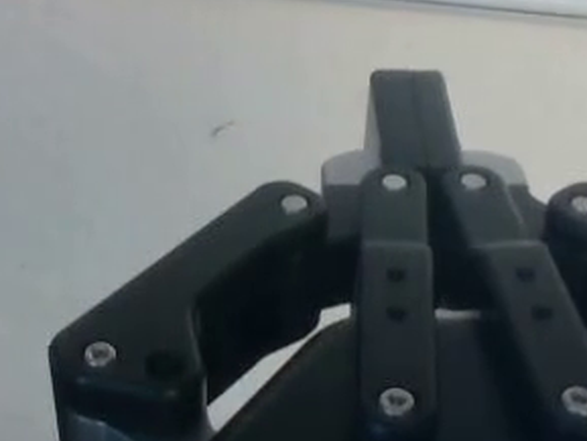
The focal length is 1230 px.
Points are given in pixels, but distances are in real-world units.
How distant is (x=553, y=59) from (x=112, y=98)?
22.3 cm

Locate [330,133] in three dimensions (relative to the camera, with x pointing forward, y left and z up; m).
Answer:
(0.648, -0.019, 0.045)

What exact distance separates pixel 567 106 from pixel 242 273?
0.47m

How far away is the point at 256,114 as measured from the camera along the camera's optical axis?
64.5cm

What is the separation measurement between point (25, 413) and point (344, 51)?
13.91 inches

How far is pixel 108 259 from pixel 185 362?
56.4cm

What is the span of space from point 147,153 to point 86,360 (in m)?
0.51

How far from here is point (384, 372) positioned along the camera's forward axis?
5.69 inches

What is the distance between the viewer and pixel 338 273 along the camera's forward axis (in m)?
0.20

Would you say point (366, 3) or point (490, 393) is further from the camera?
point (366, 3)

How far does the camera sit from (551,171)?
651 mm

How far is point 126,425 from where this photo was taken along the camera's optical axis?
0.533ft

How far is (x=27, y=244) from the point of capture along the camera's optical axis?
718mm

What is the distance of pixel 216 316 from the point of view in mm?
180

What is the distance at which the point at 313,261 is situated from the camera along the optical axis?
0.20 m

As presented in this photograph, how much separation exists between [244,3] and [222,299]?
1.435ft

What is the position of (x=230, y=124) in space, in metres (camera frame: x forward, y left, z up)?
(0.651, 0.033, 0.050)

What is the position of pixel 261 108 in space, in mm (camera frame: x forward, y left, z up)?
(643, 17, 58)

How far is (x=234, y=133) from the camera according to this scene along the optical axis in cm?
65.3
